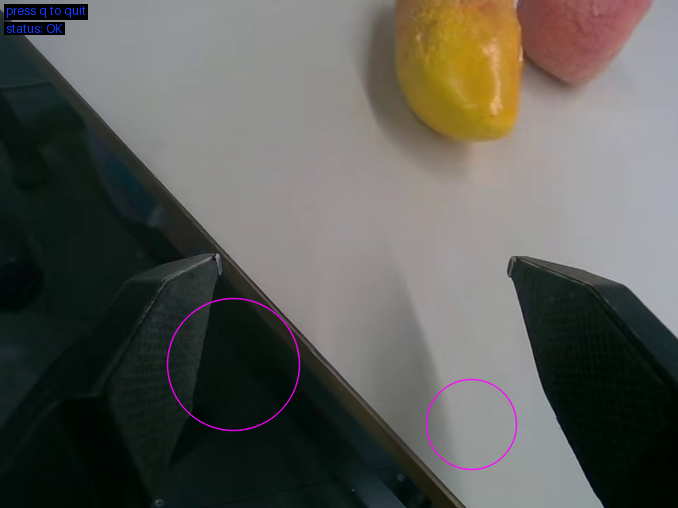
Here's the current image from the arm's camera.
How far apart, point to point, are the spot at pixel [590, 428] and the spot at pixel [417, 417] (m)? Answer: Around 0.061 m.
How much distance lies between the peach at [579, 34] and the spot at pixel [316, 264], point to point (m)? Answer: It comes to 0.171 m.
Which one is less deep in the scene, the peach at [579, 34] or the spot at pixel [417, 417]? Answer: Going with the spot at pixel [417, 417].
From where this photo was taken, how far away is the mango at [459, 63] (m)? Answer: It's roughly 0.155 m from the lens.
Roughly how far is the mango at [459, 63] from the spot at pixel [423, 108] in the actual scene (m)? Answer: Around 0.020 m.
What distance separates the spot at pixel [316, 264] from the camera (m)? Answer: I'd say 0.146 m.
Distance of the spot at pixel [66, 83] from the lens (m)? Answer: It's about 0.164 m away.
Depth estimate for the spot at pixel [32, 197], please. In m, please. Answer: It's roughly 0.850 m from the lens.
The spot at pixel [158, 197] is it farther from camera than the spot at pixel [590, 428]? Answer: yep
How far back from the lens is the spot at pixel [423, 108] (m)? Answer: Estimated at 0.165 m.
